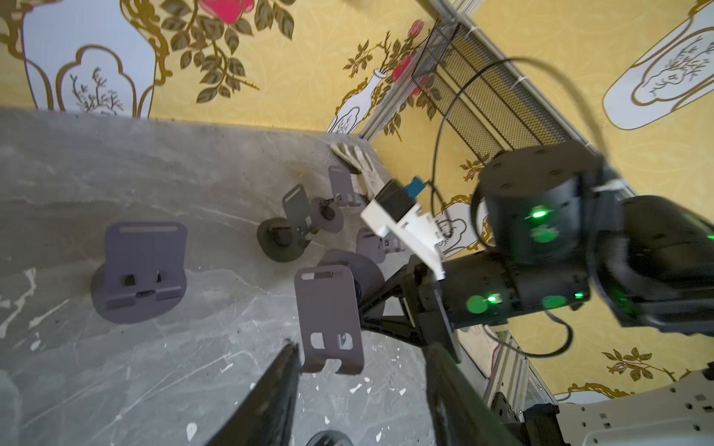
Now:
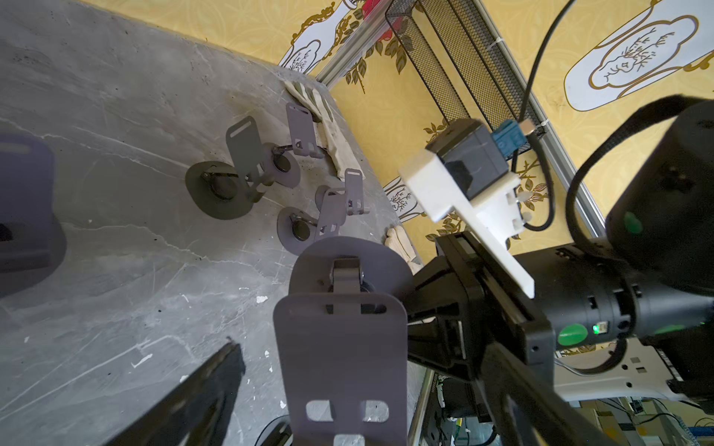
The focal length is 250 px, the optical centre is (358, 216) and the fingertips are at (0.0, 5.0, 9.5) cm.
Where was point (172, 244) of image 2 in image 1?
[247, 282]
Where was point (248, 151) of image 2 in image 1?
[297, 210]
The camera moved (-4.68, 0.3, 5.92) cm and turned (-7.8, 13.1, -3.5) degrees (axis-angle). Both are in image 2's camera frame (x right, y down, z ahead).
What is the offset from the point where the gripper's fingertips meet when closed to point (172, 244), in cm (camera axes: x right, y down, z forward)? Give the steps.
In image 1: (247, 282)
Lens distortion: small
Without the rotation = (247, 282) rotated by (7.8, -13.1, 3.5) degrees = (170, 244)
Disparity in x = 170 - 172 = -2 px, too small to triangulate
Depth ~ 26.4 cm
Right of the camera ~ -19.7 cm
Down from the camera ~ 2.8 cm
Offset = (right, down, depth) - fingertips = (-19.7, 2.8, 26.4) - (0.0, 5.0, 9.5) = (-19.7, -2.2, 16.9) cm
Is that point where the fingertips would close? no
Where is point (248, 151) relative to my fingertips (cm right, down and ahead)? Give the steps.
In image 1: (297, 210)
Lens distortion: small, but non-square pixels can throw off triangulation
Depth ~ 29.3 cm
Right of the camera ~ -13.0 cm
Down from the camera ~ -7.1 cm
Offset = (right, down, depth) - fingertips = (-13.0, -7.1, 29.3) - (0.0, 5.0, 9.5) = (-13.0, -12.1, 19.8) cm
Is that point where the fingertips would close? no
